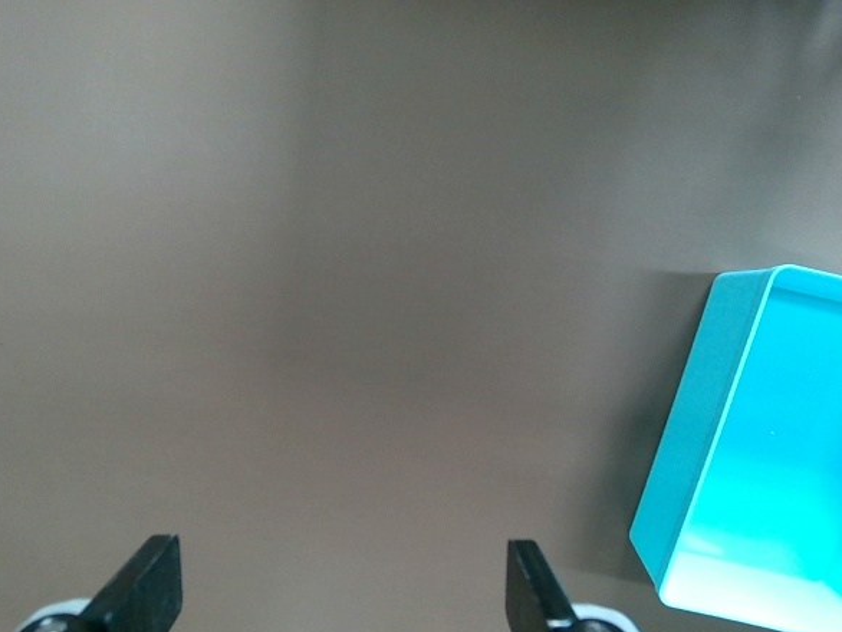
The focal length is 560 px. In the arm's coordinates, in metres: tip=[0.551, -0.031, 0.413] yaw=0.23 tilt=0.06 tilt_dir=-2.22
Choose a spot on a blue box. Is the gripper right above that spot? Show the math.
Blue box: pixel (691, 460)
Where the gripper would land: (388, 344)
Gap right in the picture ≈ 0.277 m
Gap up in the picture ≈ -0.098 m
Picture right, in the arm's axes = (cos(yaw), sin(yaw)) = (cos(0.23), sin(0.23)) = (0.974, 0.228)
Picture up, in the arm's axes = (-sin(yaw), cos(yaw)) = (-0.228, 0.974)
Move = gap right · picture right + gap up · picture up = 0.277 · (0.974, 0.228) + (-0.098) · (-0.228, 0.974) = (0.292, -0.032) m
New position = tip + move = (0.551, -0.031) + (0.292, -0.032) = (0.843, -0.063) m
Length of the move = √(0.292² + (-0.032)²) = 0.294 m
Lined up (within 0.02 m)? 0.294 ≥ 0.02, so no
